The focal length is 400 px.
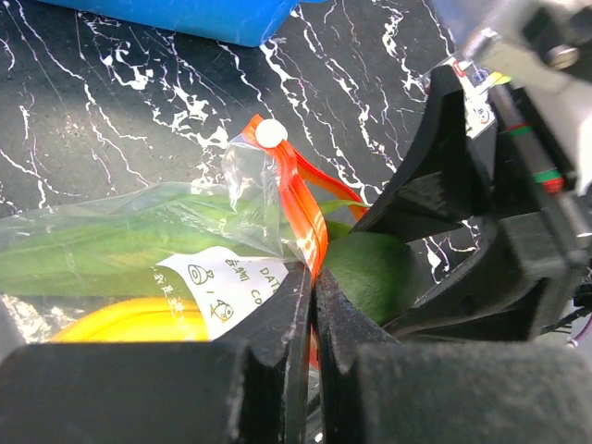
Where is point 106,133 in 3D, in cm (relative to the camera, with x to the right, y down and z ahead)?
(-15.7, -7.4, 34.1)

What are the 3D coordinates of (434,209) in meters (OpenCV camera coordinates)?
(0.079, -0.007, 0.223)

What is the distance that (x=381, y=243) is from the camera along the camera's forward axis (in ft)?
0.69

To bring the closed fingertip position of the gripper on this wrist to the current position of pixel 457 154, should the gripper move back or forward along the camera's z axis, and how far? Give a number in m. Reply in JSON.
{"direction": "forward", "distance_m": 0.045}

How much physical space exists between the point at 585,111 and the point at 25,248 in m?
0.34

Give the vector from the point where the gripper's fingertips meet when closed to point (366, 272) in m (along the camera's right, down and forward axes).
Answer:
(0.029, 0.005, 0.047)

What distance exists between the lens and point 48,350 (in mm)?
36

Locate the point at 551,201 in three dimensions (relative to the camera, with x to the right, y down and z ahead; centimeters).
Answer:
(8.2, -0.7, 12.3)

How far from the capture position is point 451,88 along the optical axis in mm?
170

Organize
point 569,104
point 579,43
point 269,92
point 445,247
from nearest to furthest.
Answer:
point 579,43 < point 569,104 < point 269,92 < point 445,247

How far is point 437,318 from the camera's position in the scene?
0.17 meters

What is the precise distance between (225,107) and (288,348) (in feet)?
1.10

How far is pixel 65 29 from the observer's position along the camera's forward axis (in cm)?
34.6

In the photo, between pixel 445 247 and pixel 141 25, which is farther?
pixel 445 247

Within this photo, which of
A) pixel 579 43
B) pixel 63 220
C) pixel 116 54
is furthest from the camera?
pixel 116 54

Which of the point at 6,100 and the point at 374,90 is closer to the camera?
the point at 6,100

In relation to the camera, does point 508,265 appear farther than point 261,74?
No

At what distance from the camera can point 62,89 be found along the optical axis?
33.6 centimetres

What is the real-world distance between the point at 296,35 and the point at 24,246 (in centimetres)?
31.8

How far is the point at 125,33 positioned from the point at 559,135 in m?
0.36

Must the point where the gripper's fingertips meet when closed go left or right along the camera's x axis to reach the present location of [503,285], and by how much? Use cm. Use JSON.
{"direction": "right", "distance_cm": 6.5}

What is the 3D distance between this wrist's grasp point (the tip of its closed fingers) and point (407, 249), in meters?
0.09

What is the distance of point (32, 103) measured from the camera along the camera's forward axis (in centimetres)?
32.6

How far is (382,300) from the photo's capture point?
19.3cm

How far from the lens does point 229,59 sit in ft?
1.29

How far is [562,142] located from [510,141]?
19 mm

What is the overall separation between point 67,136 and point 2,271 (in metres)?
0.11
